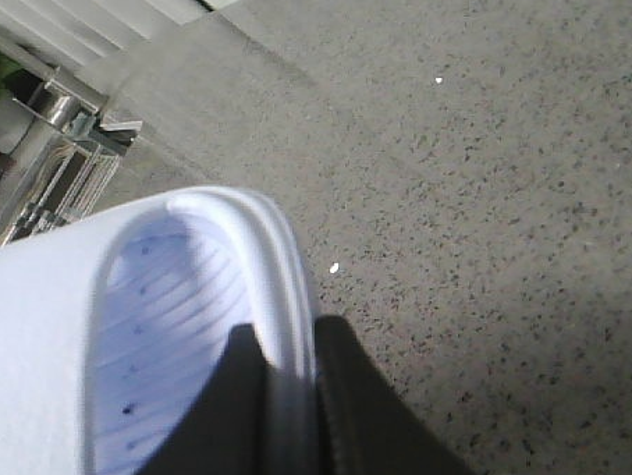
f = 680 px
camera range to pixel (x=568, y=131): 32 centimeters.
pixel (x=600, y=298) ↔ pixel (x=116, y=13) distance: 106 centimeters.
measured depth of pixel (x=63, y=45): 148 centimeters.
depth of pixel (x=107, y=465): 14 centimeters.
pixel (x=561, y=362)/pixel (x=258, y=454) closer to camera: Pixel (x=258, y=454).
